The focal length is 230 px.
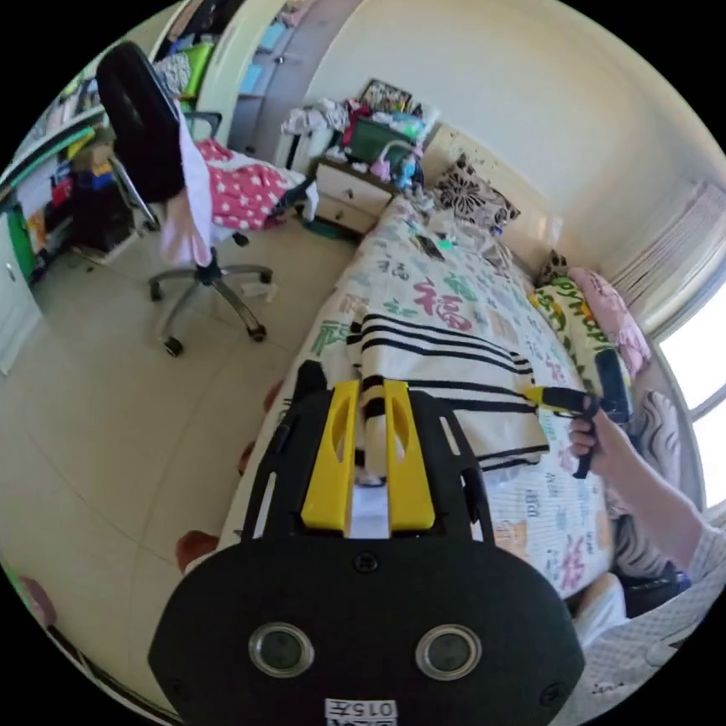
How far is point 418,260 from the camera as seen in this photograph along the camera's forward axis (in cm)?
75.3

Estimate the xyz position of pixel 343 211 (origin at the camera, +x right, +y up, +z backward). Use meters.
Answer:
(-0.131, 0.947, -1.306)

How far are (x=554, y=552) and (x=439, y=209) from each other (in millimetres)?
1544

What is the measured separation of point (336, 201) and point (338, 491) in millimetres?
1576

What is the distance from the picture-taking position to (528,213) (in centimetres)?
129.8

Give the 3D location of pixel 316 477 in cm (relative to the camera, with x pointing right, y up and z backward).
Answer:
(-1.6, -3.7, -7.1)

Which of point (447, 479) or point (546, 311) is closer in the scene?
point (447, 479)

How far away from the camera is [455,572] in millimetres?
38

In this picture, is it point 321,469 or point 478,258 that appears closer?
point 321,469

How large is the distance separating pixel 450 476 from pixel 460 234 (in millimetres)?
1334

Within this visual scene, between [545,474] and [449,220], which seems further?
[449,220]

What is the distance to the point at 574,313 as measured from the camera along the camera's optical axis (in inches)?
41.45

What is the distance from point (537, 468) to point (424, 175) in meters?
1.75

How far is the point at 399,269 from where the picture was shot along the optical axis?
665 millimetres

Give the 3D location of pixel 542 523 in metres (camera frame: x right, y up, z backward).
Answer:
(0.407, -0.360, -0.359)

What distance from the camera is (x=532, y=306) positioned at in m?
1.08

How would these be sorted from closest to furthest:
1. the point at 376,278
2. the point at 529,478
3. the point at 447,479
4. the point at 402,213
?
the point at 447,479 → the point at 529,478 → the point at 376,278 → the point at 402,213

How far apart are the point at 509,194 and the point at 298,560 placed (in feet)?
6.75

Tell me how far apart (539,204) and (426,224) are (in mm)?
1157

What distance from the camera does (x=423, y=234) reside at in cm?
92.5

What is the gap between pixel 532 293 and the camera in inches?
45.88

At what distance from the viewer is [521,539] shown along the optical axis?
319 millimetres

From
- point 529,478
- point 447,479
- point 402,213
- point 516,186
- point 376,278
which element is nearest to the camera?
point 447,479
